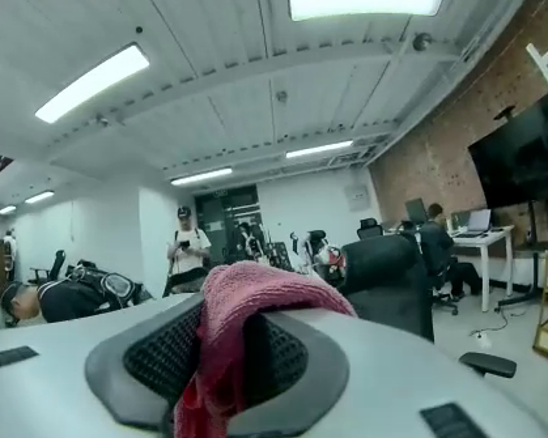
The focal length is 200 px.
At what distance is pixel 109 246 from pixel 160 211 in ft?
4.033

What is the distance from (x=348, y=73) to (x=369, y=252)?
2390 mm

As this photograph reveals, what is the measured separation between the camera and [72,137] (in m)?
1.608

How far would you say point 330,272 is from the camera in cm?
269.5

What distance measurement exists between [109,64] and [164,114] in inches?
52.34

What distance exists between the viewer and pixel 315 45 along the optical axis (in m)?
1.614

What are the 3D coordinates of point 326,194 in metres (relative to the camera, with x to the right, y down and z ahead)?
(1.231, -0.562, 4.728)

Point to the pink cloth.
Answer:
[238, 323]

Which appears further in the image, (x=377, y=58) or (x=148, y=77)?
(x=377, y=58)

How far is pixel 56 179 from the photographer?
2.548 meters

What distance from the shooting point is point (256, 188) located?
464.3 centimetres

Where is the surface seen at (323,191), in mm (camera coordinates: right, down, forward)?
(1173, -625, 4729)

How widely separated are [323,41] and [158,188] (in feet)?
12.195

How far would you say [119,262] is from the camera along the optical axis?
288.4 centimetres

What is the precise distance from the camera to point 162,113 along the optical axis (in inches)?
79.12

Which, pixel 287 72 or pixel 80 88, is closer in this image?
pixel 80 88

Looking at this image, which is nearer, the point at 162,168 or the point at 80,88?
the point at 80,88

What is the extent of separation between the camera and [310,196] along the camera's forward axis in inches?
185.23
